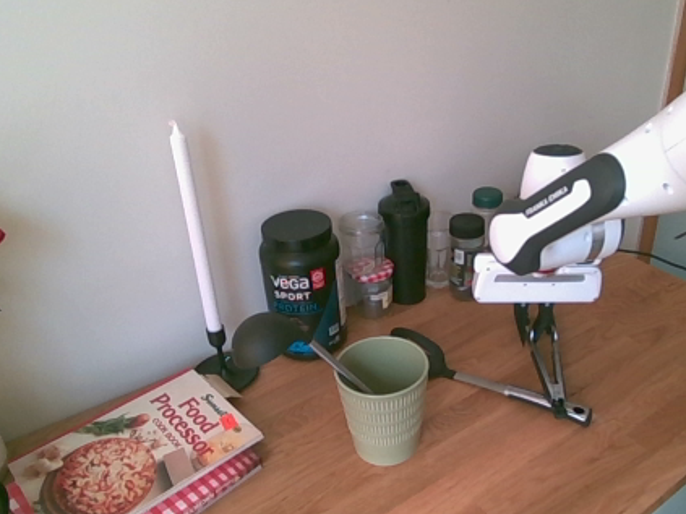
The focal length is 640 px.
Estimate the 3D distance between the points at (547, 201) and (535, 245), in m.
0.06
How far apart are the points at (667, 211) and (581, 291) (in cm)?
36.1
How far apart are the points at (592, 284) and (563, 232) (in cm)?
30.1
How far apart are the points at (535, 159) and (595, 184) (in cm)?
23.1
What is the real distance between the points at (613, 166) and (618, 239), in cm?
20.3
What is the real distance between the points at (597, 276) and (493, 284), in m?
0.16
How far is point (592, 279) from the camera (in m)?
0.99
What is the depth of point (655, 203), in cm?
63.8
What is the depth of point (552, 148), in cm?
88.9
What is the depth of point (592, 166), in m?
0.66
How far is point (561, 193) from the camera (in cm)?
70.4
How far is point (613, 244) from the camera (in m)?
0.83
